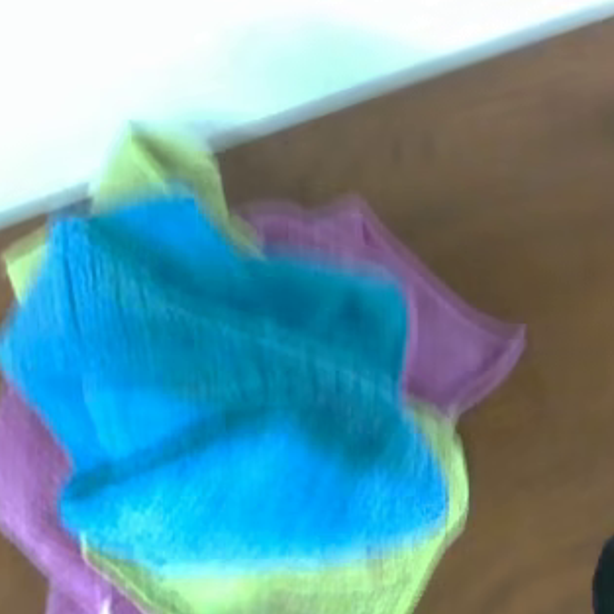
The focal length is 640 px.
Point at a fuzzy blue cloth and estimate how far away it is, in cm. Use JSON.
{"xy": [199, 359], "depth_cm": 22.1}
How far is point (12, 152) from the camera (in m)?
0.390
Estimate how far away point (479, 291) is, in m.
0.358
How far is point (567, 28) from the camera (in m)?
0.436
